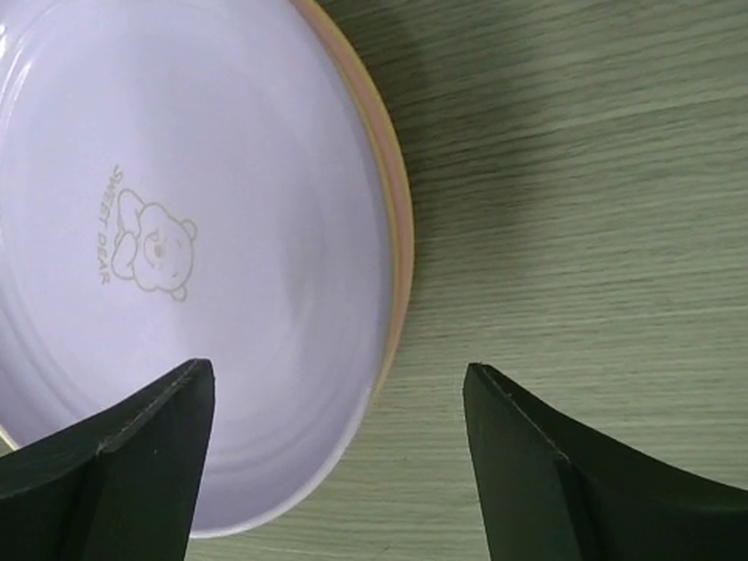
In the approach direction, what's the distance between the fingertips and the lavender plate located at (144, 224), in cm?
Answer:
About 8.1 cm along the axis.
How far do I shift left or right to line up with the lavender plate, in cm?
Answer:
Roughly 7.2 cm to the left.
